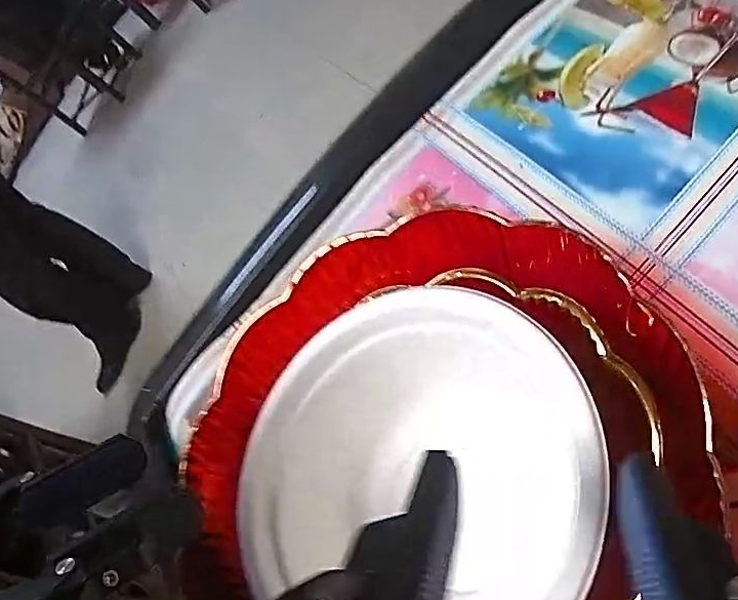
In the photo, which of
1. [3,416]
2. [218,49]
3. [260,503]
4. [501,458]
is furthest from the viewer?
[218,49]

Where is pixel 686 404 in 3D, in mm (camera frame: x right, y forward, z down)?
(82, 149, 28)

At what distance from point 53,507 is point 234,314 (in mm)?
163

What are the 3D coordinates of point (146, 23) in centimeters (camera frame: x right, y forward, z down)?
(-140.8, 332.9, -158.6)

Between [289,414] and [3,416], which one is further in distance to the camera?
[3,416]

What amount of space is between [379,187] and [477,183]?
0.190 ft

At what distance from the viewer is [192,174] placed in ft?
6.971

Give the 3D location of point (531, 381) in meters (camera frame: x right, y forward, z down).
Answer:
(0.047, 0.178, 0.024)

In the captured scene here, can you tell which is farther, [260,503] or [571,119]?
[571,119]

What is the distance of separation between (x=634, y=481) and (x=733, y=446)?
0.309 feet

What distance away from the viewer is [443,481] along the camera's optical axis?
0.363ft

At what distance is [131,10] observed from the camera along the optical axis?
336.9 centimetres

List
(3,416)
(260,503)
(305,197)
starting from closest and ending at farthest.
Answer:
1. (260,503)
2. (305,197)
3. (3,416)

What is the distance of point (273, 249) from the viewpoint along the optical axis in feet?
1.150

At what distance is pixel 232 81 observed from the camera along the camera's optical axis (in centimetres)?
225.5

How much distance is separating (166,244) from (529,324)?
200.9 cm

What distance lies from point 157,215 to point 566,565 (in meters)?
2.218

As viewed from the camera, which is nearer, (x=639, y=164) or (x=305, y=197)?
(x=639, y=164)

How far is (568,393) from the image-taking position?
0.537 feet

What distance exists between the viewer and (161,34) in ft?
10.210

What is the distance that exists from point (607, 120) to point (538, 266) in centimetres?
9.6

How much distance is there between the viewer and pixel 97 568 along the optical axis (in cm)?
15.4

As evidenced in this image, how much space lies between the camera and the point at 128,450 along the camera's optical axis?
22.4cm
